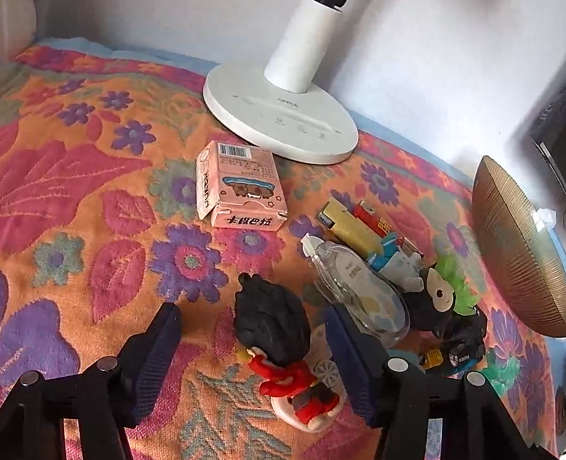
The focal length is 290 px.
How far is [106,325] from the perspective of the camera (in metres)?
0.099

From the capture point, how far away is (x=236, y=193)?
14.9 cm

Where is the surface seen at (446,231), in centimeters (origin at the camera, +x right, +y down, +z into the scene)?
(18.0, 0.1, 27.4)

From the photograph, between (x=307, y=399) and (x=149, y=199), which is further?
(x=149, y=199)

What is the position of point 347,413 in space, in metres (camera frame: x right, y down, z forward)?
(0.036, 0.093, 0.121)

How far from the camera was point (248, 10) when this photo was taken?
26.1 cm

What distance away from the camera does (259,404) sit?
0.109m

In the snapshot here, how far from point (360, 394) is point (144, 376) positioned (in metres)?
0.065

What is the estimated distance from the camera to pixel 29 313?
0.082 m

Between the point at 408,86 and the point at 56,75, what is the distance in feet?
1.409

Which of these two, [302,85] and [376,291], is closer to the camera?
[376,291]

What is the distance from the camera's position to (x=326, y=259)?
0.499 feet

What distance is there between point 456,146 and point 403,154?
0.193 m

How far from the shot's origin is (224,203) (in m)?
0.142

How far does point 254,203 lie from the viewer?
0.497 feet

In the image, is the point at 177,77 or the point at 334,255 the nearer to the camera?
the point at 334,255

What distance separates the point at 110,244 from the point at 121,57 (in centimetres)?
22.2

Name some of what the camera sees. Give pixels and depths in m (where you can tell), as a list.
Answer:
- pink card box (239, 187): 0.153 m
- small figurine (286, 351): 0.104 m
- clear tape dispenser (357, 291)
